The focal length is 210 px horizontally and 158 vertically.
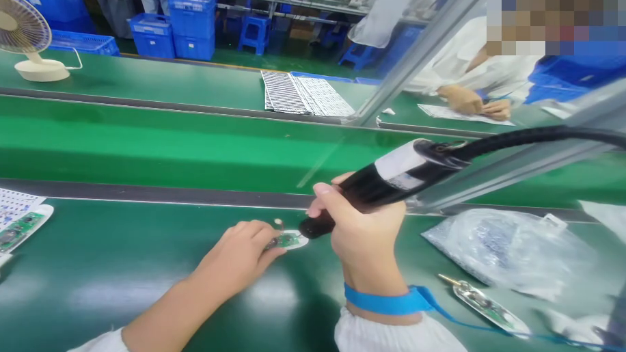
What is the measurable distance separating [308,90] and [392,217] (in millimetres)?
697

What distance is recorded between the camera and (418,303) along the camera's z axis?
0.22 metres

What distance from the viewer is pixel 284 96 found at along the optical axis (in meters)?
0.66

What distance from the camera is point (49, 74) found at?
392 mm

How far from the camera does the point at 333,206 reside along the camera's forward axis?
204mm

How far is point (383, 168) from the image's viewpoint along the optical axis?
6.99 inches

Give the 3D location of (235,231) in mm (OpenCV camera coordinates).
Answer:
(-107, 104, 278)

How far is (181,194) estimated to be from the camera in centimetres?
31.7

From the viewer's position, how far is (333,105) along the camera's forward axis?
722mm

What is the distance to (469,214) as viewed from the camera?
1.452 ft

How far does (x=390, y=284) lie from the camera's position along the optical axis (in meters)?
0.22

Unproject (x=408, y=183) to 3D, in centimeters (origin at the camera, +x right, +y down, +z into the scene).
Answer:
(6.2, 0.7, 17.1)

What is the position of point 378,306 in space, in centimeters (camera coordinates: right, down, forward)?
(5.5, 15.7, 21.7)
